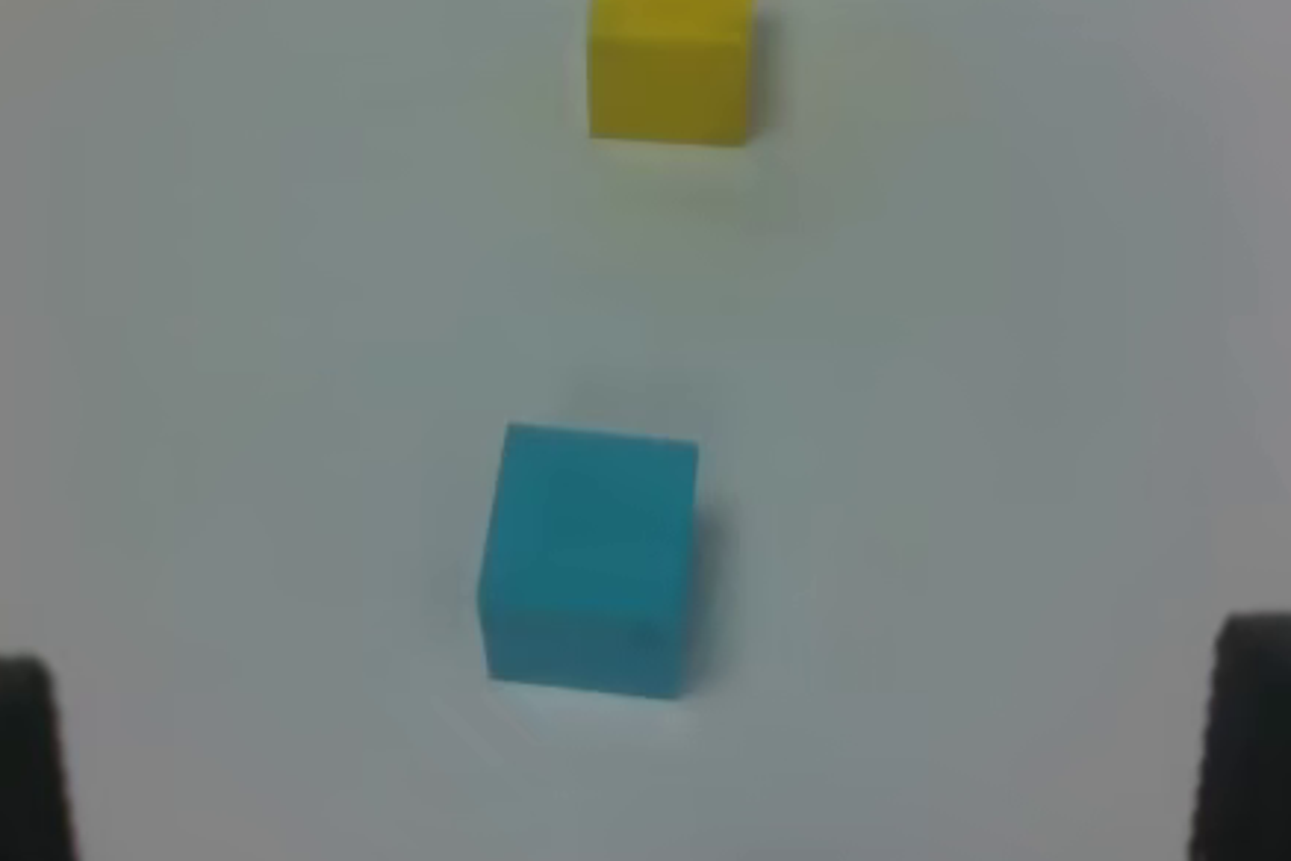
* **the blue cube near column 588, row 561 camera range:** 13.4 inches
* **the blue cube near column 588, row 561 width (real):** 1.6 inches
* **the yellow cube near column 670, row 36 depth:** 16.9 inches
